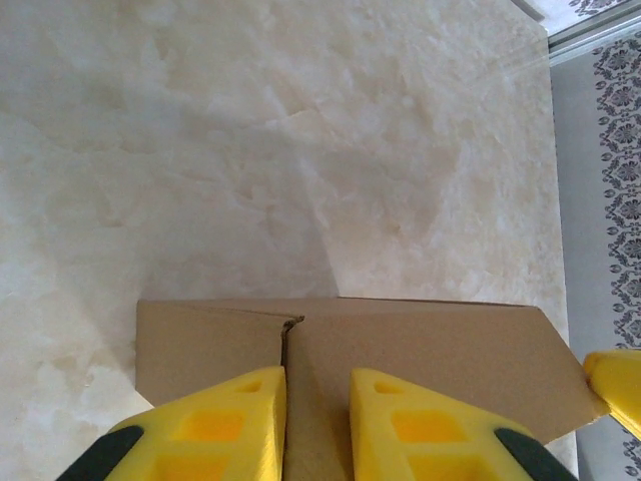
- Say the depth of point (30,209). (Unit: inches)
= 7.7
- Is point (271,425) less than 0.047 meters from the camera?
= no
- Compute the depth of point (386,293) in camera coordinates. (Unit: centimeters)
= 34.6
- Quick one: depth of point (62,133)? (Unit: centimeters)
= 20.5
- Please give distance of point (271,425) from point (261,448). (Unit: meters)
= 0.009
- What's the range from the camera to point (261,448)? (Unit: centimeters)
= 6.1
